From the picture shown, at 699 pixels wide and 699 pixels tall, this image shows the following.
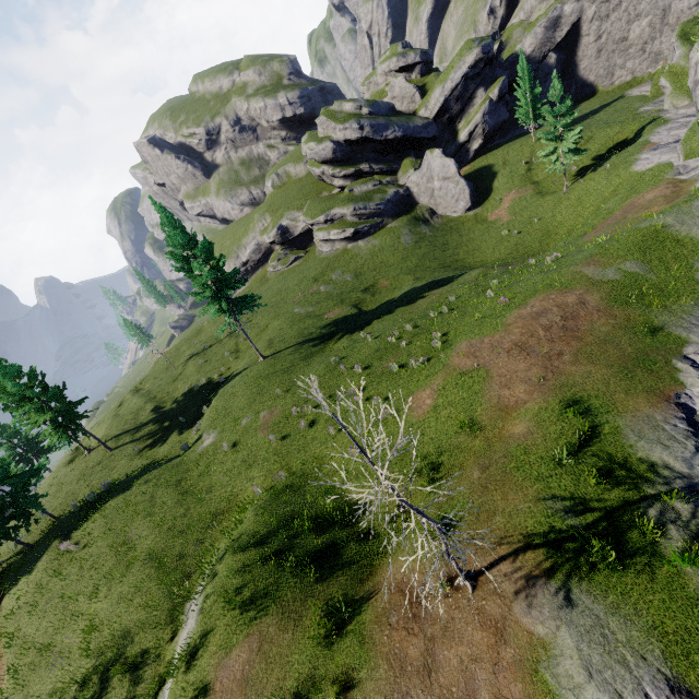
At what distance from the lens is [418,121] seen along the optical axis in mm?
48844

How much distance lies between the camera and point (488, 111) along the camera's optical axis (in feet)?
158

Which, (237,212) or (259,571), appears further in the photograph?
(237,212)

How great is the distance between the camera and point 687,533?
359 inches

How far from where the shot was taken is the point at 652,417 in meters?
12.0

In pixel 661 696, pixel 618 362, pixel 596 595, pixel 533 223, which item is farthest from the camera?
pixel 533 223

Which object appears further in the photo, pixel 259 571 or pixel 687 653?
pixel 259 571

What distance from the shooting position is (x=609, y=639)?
8.07 m

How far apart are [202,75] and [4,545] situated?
84236 millimetres

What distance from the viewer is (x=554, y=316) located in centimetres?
1766

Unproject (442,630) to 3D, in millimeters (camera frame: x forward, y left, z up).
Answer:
(9602, -2565, -7726)

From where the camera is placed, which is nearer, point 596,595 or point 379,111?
point 596,595

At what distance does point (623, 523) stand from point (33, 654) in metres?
26.7

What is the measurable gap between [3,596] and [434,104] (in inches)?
2599

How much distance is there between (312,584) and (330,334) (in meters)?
23.1

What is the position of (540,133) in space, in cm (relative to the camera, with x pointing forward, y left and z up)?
(3572, -1948, 2205)

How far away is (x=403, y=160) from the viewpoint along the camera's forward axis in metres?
51.1

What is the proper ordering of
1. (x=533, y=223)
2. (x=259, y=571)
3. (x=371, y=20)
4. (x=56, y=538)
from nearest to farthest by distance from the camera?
1. (x=259, y=571)
2. (x=56, y=538)
3. (x=533, y=223)
4. (x=371, y=20)

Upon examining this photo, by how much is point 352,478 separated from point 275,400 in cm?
1069

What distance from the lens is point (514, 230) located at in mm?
38312

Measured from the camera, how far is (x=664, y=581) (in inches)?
334

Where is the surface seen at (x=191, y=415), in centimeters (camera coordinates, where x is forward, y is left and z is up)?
(3291, 1486, -622)

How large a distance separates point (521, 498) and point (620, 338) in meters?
9.36
